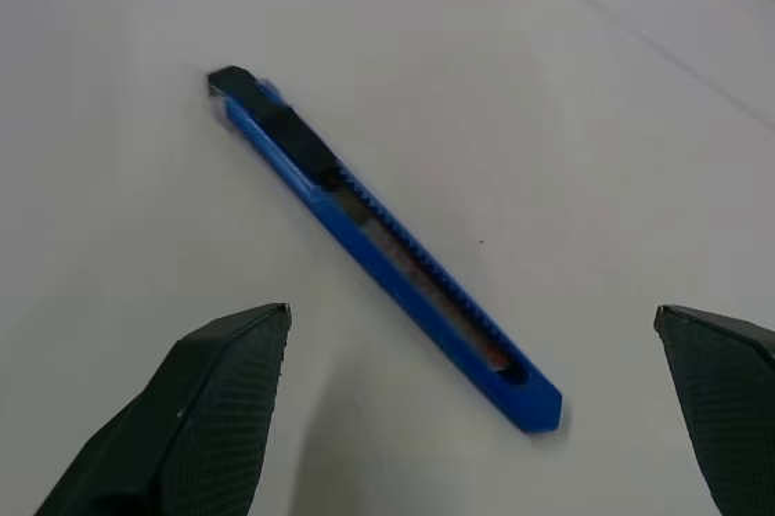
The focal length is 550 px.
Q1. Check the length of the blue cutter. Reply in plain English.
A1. Roughly 126 millimetres at its longest.

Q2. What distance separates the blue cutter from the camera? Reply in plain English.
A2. 143 millimetres from the camera.

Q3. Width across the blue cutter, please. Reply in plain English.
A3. Best guess: 15 millimetres.

